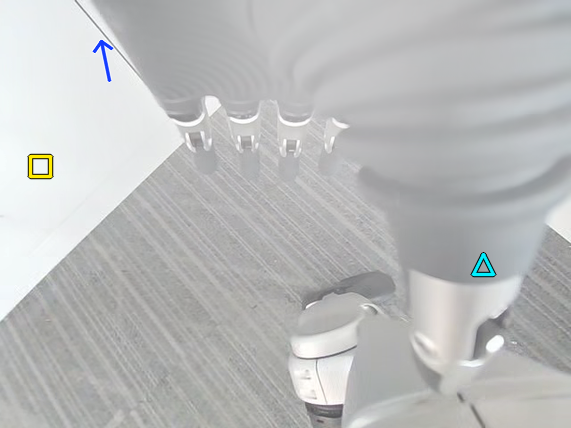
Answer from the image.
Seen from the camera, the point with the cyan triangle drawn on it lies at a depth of 0.07 m.
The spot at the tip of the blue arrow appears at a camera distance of 0.44 m.
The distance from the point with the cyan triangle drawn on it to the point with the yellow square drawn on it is 0.69 m.
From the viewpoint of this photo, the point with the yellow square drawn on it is 0.52 m away.
